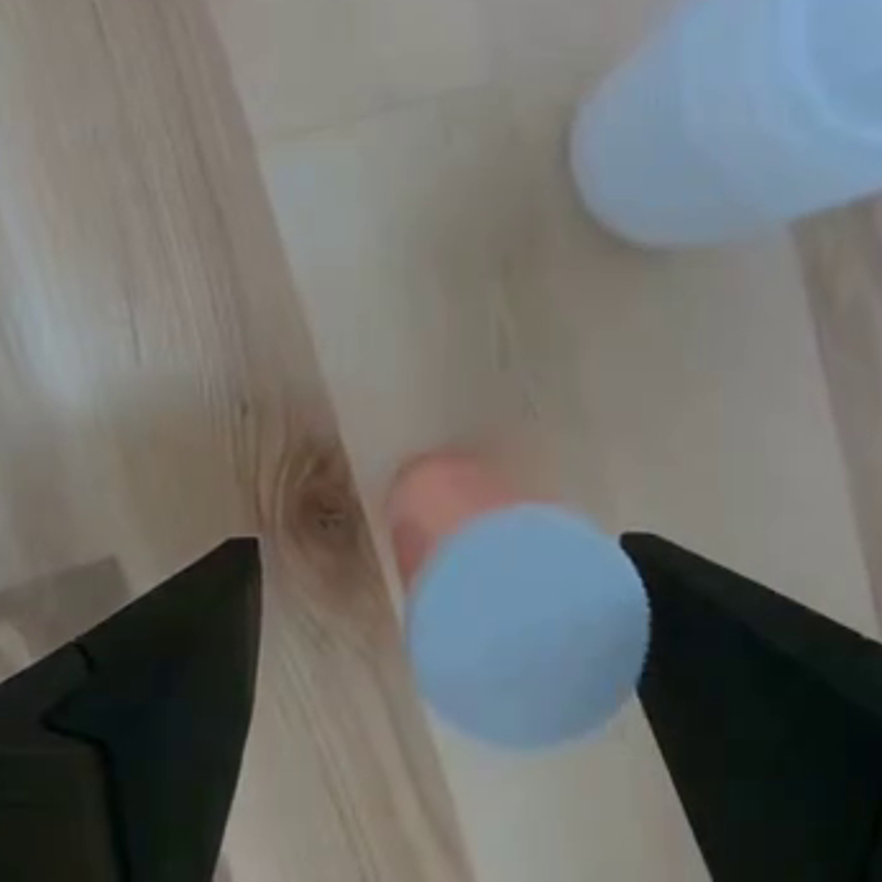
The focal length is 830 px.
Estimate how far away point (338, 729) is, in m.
0.15
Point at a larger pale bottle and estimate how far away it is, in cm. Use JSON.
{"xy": [793, 77], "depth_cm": 8.9}
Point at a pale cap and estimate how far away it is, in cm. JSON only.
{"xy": [530, 619], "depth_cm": 8.8}
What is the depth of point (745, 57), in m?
0.09
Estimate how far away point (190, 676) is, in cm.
7.5
